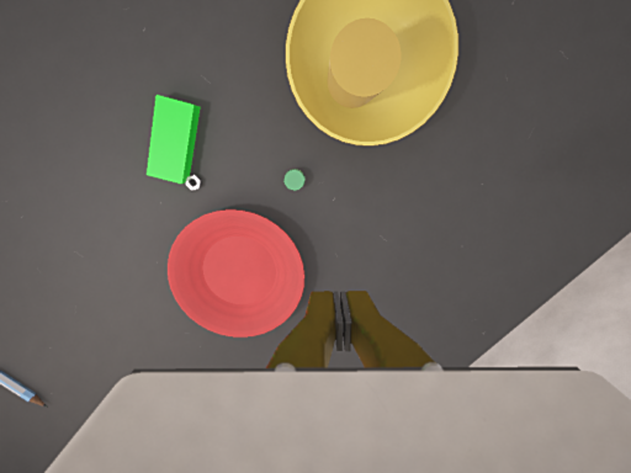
spatial distance the cap at pixel (x=295, y=179) to the pencil at pixel (x=20, y=389): 42.3 cm
depth to the block at pixel (x=173, y=139): 31.5 cm
the pencil at pixel (x=20, y=389) range from camera: 40.7 cm
Euclidean the plate at pixel (x=236, y=274)–the block at pixel (x=173, y=139): 14.9 cm
the bowl at pixel (x=412, y=84) depth estimate: 30.7 cm
